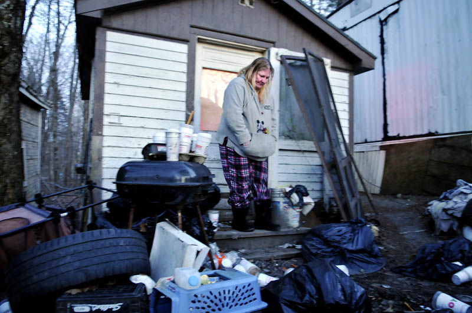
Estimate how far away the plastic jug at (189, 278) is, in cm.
171.9
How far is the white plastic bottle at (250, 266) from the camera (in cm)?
271.1
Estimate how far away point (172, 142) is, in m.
2.52
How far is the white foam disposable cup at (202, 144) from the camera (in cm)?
274.2
